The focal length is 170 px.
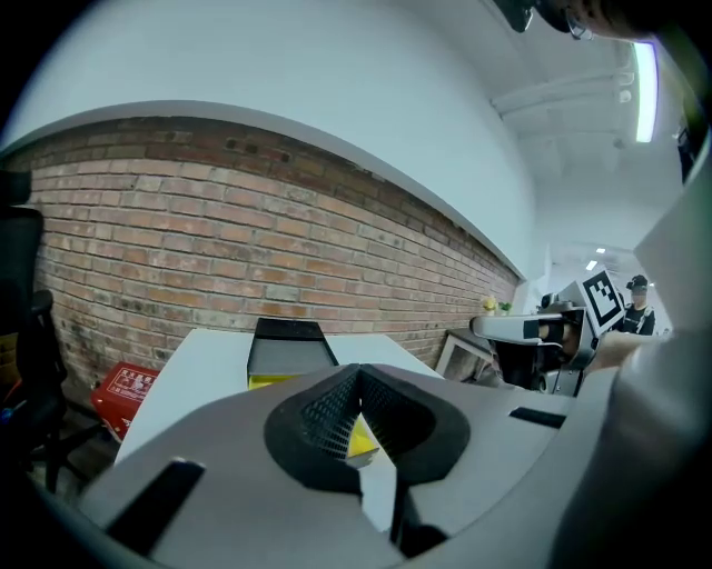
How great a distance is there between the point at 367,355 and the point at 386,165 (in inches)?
26.79

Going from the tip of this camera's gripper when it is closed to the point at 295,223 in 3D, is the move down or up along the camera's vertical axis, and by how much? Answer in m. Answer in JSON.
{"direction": "up", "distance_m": 0.258}

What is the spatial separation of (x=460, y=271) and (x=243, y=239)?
1212 millimetres

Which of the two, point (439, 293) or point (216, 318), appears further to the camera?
point (439, 293)

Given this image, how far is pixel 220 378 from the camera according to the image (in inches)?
11.64

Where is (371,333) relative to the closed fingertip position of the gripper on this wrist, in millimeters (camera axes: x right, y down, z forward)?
(59, 184, 666)

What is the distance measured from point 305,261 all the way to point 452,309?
1024mm

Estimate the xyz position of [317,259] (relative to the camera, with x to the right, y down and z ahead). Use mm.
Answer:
(-141, -89, 593)

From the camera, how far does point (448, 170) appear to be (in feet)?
2.074

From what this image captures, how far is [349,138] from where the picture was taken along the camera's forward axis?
41.6 centimetres

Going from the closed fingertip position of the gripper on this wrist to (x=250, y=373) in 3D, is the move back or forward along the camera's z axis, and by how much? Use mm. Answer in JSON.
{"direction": "forward", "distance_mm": 168}

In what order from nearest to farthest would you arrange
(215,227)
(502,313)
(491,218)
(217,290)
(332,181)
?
(215,227) → (217,290) → (332,181) → (491,218) → (502,313)

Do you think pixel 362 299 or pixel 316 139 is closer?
pixel 316 139

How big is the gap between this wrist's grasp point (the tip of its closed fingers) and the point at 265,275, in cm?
52.3

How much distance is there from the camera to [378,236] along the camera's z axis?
27.20 inches

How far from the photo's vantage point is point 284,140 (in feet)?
1.450

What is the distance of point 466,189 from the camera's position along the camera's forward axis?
71.9 cm

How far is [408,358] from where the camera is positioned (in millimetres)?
610

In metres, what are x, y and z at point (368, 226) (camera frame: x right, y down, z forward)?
(0.049, -0.237, 0.660)

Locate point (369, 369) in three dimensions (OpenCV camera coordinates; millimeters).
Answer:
(8, 51, 93)

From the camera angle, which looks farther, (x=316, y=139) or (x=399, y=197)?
(x=399, y=197)

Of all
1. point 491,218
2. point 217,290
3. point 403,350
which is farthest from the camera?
point 491,218

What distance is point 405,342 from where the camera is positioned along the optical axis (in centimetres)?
90.8

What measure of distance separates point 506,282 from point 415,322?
1.676 m

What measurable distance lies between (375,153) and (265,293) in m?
0.594

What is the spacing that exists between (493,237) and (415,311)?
79.0 centimetres

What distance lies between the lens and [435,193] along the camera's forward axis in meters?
0.617
